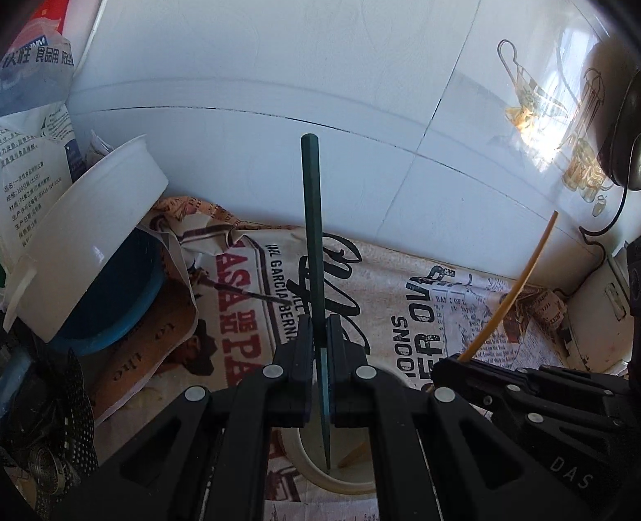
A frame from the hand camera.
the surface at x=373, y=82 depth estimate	6.7 in
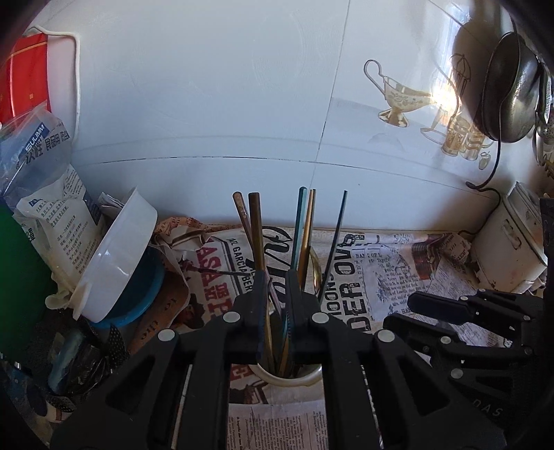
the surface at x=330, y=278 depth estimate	14.0 in
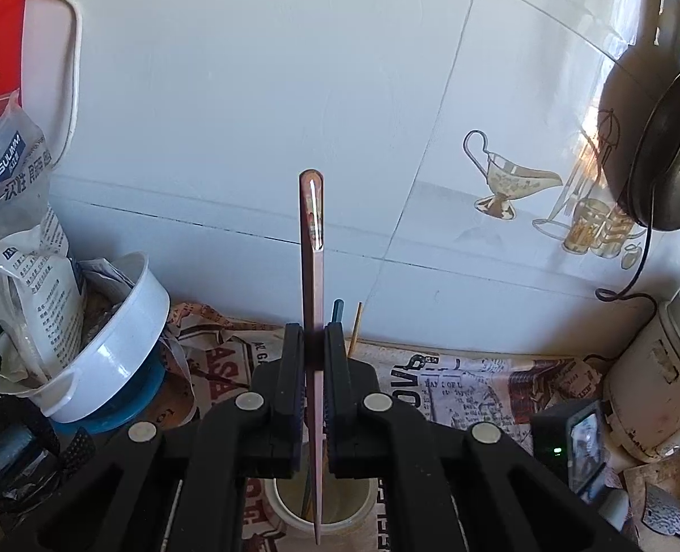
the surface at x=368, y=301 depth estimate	16.1 in
